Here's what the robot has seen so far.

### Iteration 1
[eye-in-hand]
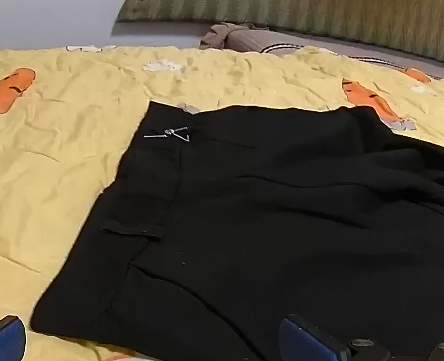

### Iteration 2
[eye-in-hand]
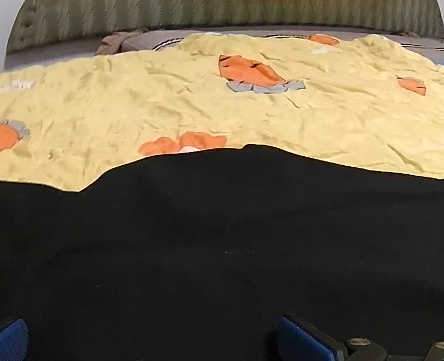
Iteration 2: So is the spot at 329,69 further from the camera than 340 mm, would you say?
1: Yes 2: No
1
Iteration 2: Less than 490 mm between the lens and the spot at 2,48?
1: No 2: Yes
1

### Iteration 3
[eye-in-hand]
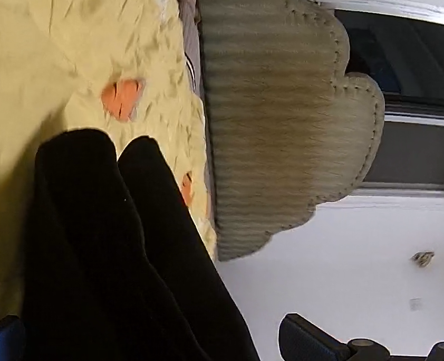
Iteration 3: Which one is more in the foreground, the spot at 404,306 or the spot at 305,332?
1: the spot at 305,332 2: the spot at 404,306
1
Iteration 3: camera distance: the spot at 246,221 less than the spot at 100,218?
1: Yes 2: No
2
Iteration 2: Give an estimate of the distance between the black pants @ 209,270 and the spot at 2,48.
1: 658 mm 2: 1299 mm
2
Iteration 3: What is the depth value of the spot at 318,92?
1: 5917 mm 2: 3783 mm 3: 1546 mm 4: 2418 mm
3
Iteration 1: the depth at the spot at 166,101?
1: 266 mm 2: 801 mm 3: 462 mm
3
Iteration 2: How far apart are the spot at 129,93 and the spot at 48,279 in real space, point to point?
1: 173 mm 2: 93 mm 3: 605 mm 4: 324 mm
4
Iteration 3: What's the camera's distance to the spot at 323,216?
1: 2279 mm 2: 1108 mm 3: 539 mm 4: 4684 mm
1
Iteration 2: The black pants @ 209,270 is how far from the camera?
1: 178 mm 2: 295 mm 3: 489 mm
1
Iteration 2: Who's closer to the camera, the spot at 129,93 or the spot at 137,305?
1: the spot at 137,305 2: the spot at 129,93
1
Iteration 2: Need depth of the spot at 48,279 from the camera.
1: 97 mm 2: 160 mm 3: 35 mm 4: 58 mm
2
